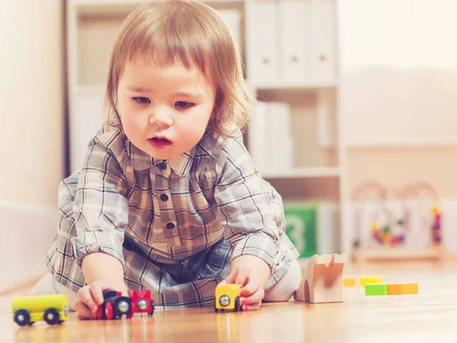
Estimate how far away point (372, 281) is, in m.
2.276
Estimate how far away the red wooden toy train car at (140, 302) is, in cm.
163.6
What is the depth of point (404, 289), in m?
1.956
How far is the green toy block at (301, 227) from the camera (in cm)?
399.5
